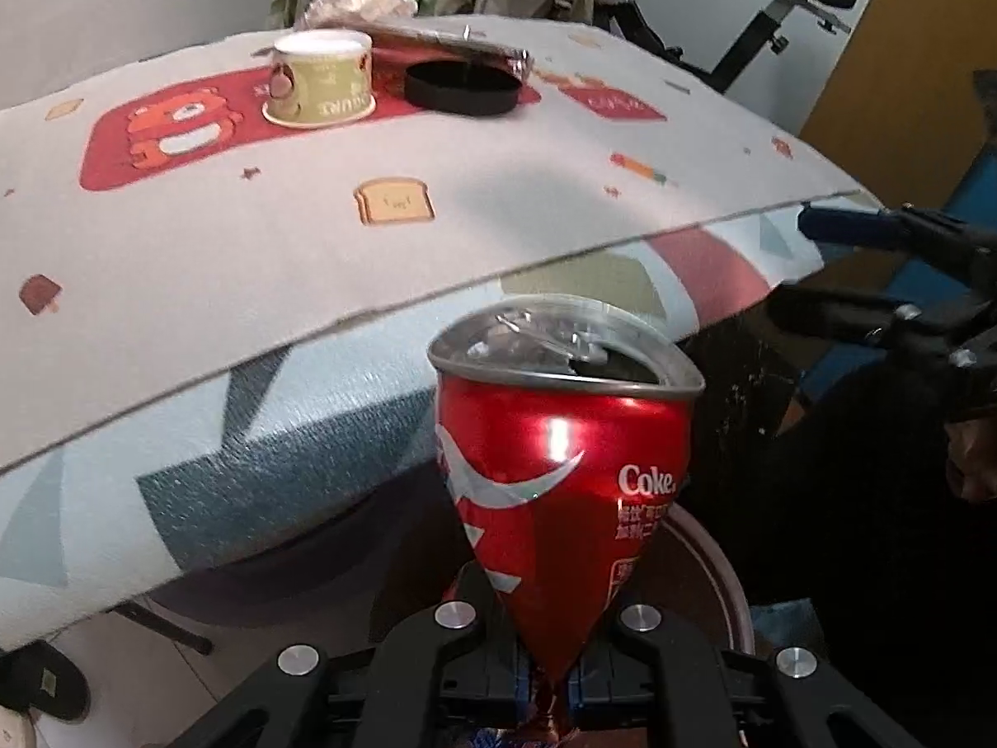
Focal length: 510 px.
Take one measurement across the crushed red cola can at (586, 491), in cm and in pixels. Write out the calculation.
Actual span ≈ 4.0 cm
Endpoints: (466, 536), (689, 454)
Span in the image = sqrt((689 - 466)^2 + (536 - 454)^2) = 238 px
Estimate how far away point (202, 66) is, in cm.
33.7
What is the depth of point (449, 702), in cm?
6.8
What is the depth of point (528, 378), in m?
0.08
